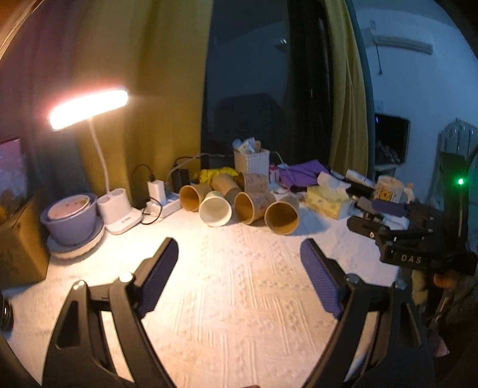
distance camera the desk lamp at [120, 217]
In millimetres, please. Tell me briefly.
From where the picture was taken, the desk lamp at [120, 217] is about 396 millimetres away.

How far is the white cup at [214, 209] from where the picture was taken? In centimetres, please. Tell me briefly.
Along the camera's viewing axis, the white cup at [214, 209] is 40.7 centimetres out.

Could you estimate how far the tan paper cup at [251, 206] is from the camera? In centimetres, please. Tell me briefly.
From the lens, the tan paper cup at [251, 206] is about 42.5 centimetres away.

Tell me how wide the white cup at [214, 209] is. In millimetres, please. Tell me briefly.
In reality, the white cup at [214, 209] is 71 millimetres wide.

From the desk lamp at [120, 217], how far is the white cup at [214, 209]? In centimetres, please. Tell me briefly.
Straight-line distance, the desk lamp at [120, 217] to the white cup at [214, 209]: 25.2 centimetres.

